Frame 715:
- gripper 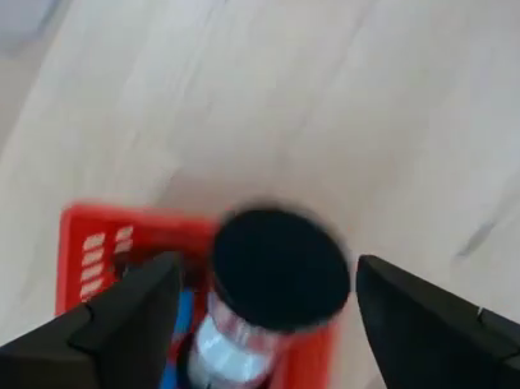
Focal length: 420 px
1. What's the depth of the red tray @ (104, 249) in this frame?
7.0 inches
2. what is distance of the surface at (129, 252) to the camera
7.3 inches
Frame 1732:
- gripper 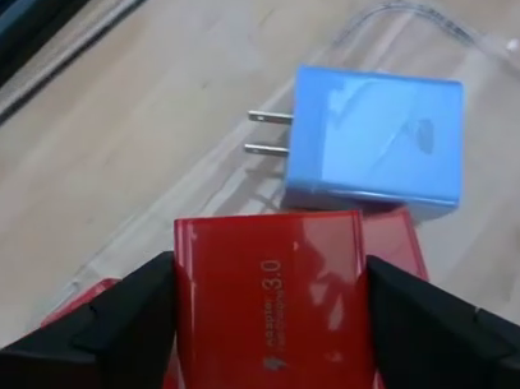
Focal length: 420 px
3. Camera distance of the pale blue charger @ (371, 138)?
5.5 inches
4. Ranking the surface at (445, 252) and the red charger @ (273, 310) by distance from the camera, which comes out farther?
the surface at (445, 252)
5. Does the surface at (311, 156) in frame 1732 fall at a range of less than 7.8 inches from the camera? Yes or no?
yes
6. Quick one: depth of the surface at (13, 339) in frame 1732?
5.9 inches
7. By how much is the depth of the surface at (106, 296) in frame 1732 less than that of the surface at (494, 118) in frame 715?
4.9 inches
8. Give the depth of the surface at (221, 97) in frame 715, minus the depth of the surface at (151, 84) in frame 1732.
1.4 inches
